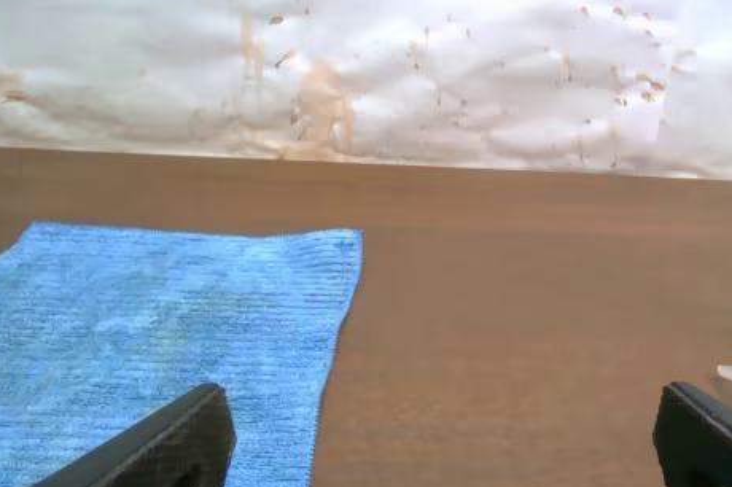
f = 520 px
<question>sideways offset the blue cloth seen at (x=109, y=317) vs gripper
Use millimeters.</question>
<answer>left 240</answer>
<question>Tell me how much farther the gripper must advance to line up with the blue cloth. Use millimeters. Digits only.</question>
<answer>206</answer>
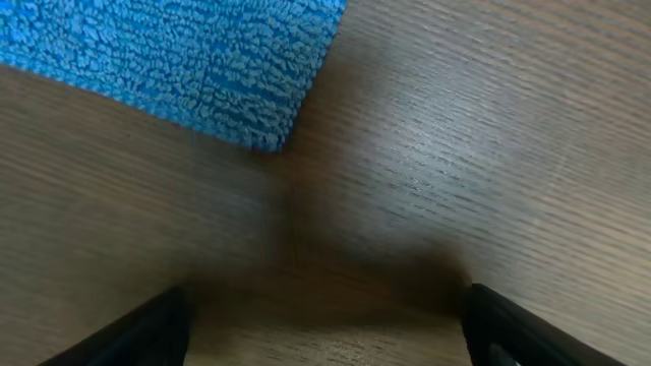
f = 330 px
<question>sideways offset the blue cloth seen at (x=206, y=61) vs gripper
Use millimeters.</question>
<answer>left 28</answer>
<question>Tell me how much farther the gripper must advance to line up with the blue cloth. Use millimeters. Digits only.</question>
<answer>13</answer>
